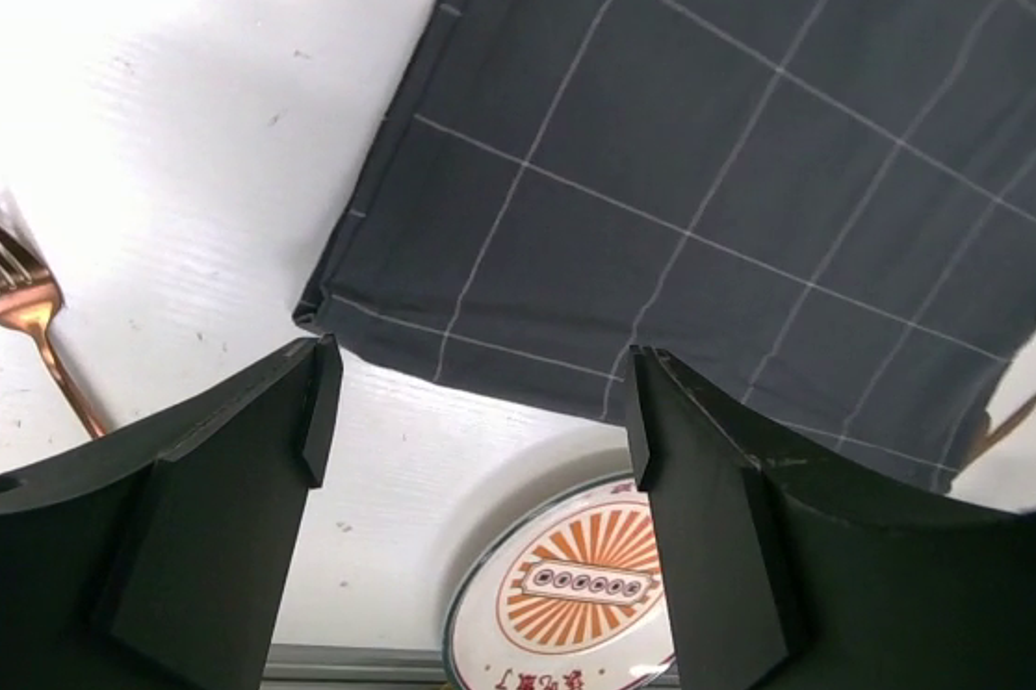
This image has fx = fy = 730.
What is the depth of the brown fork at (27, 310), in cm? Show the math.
Physical size ≈ 2.5 cm
Endpoints: (7, 327), (57, 285)
Apparent size = √((57 - 7)² + (327 - 285)²) = 65 px
Depth = focal length · physical size / apparent size = 730 · 2.5 / 65 = 28.1 cm
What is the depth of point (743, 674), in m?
0.082
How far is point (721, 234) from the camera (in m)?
0.375
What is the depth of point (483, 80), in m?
0.298
